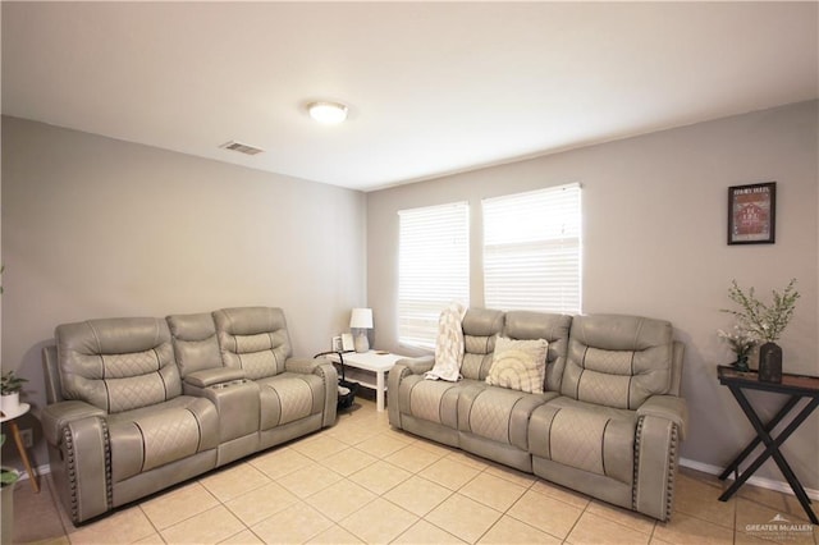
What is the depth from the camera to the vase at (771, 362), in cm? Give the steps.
Opposite edges: (771, 341), (770, 382)
Physical size across the view ≈ 24.8 cm
Apparent size = √((771 - 770)² + (382 - 341)²) = 41 px
Focal length ≈ 390 px
Distance from the camera = focal length × physical size / apparent size = 390 × 24.8 / 41 = 235.9 cm
